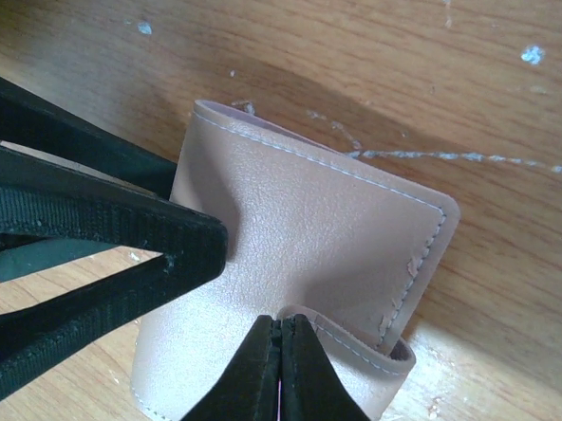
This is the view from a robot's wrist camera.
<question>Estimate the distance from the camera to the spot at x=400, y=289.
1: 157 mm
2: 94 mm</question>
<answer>2</answer>
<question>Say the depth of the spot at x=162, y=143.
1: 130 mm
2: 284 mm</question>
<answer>1</answer>
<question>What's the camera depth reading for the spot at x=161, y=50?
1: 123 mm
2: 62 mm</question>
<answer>1</answer>
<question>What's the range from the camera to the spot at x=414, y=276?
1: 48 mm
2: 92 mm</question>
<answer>2</answer>
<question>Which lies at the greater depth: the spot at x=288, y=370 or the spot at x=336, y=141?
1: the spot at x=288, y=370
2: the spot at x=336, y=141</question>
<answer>2</answer>
